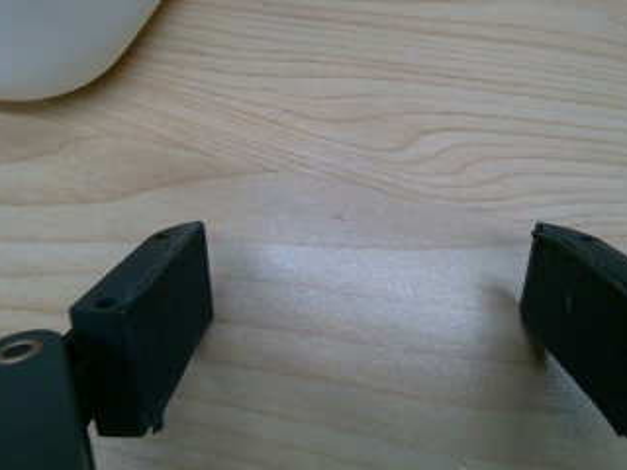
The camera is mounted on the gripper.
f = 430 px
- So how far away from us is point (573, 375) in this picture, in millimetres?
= 73
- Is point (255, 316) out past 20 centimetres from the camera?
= No.
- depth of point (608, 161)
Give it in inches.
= 4.8
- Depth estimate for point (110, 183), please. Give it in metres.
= 0.121
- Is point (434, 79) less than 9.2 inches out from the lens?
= Yes.
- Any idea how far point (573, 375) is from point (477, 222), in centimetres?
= 4.9
